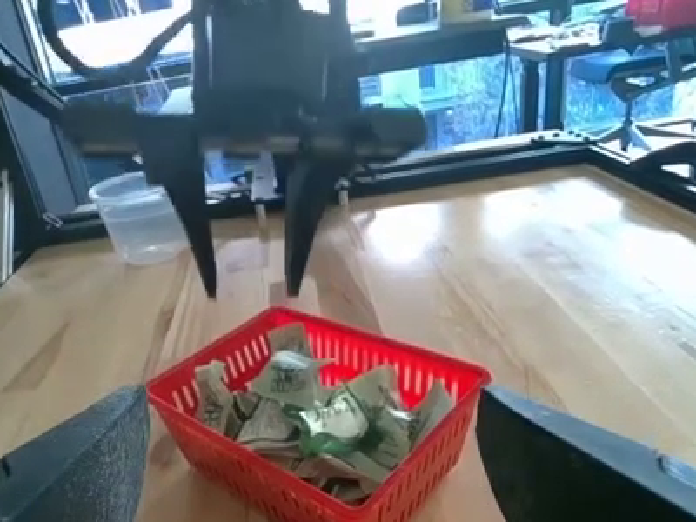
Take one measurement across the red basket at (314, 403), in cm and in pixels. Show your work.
Real span ≈ 11.5 cm
Edge pixels: (250, 501), (361, 333)
Span in the image = sqrt((361 - 250)^2 + (501 - 333)^2) = 201 px
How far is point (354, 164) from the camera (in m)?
0.297
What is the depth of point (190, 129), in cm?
27.9
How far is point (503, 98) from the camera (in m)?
2.674
